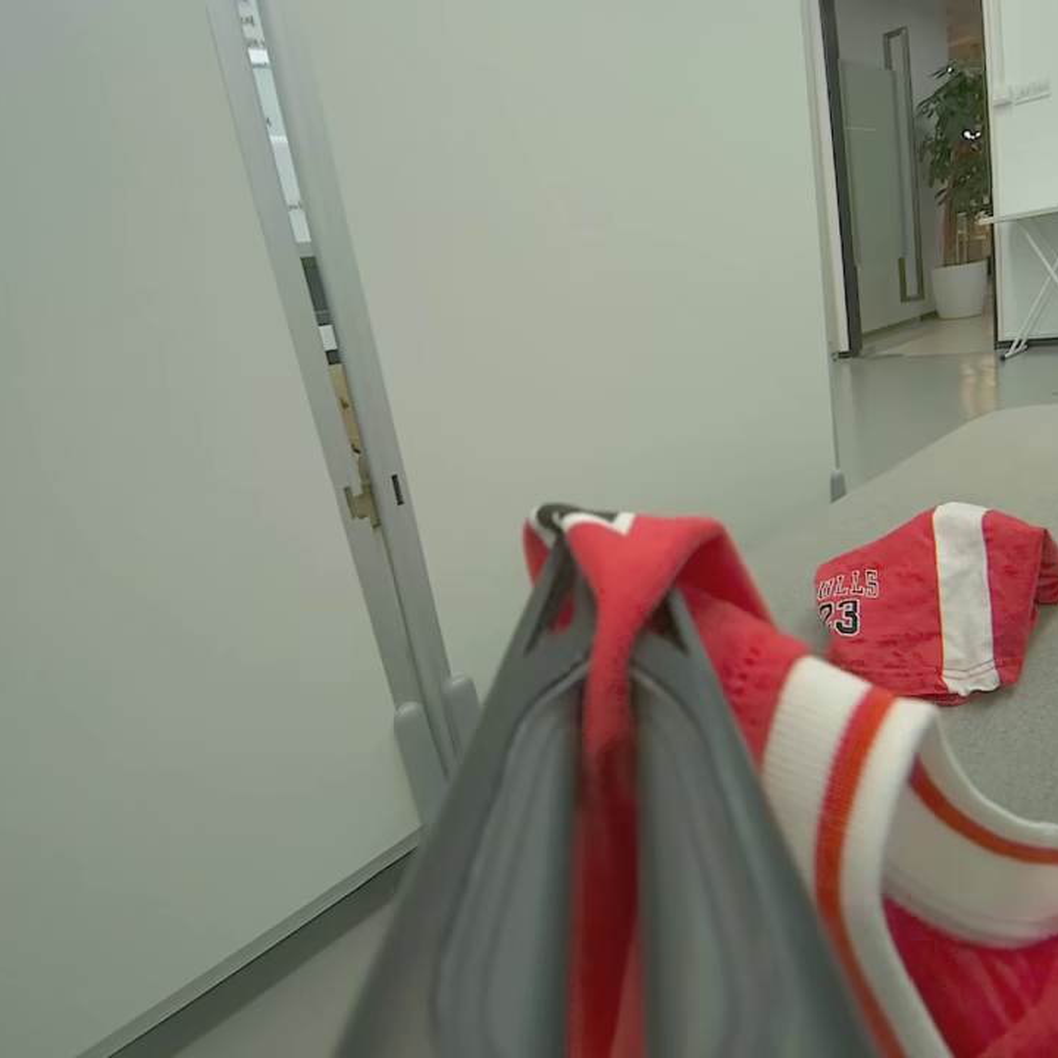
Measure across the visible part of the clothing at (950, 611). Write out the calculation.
True size ~ 12.5 cm
Opposite edges: (905, 523), (990, 689)
Apparent size = sqrt((990 - 905)**2 + (689 - 523)**2) = 186 px
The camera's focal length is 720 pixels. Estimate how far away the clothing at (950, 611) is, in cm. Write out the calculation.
Distance from the camera = focal length * true size / apparent size = 720 * 12.5 / 186 = 48.4 cm
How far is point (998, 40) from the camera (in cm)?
324.4
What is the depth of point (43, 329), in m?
0.574
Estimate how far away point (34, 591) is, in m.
0.582
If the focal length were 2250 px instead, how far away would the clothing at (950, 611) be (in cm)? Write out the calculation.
Distance from the camera = focal length * true size / apparent size = 2250 * 12.5 / 186 = 151.2 cm
